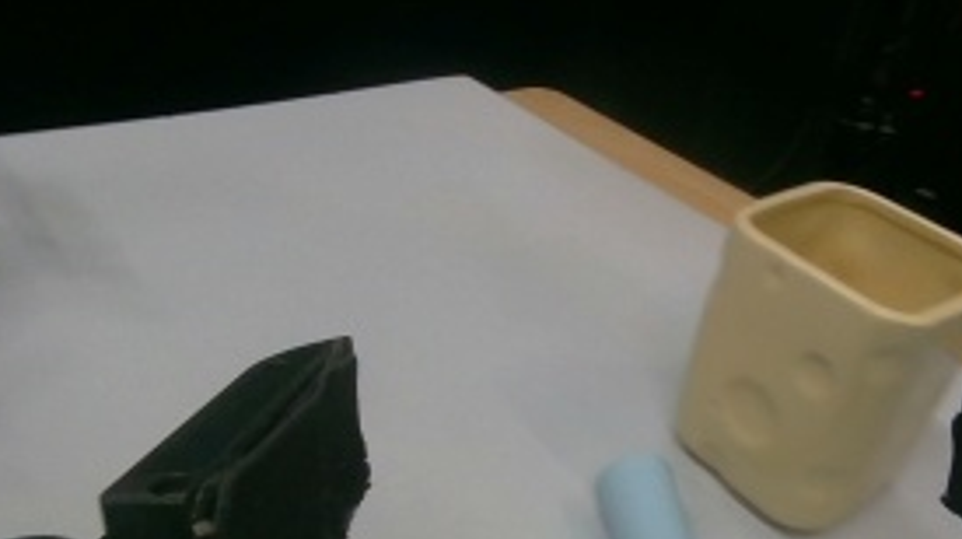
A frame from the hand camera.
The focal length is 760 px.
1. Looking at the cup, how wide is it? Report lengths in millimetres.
~92 mm.
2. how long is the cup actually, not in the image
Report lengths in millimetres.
~131 mm.
